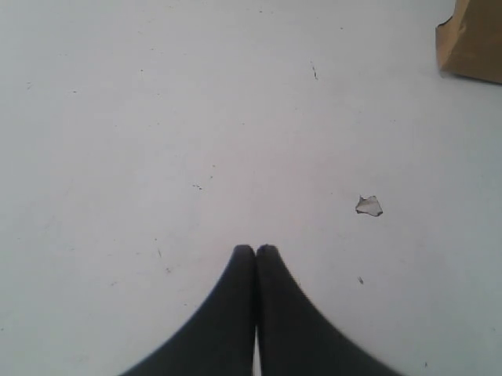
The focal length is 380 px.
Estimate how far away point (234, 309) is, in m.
0.08
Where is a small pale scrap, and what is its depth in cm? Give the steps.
Pixel: (369, 205)
Edge pixels: (356, 206), (380, 206)
Size in pixels = 380 - 356 = 24 px
True size ~ 1.9 cm
Depth = focal length * true size / size in pixels = 380 * 1.9 / 24 = 30.1 cm
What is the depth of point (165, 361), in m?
0.06
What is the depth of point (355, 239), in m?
0.29
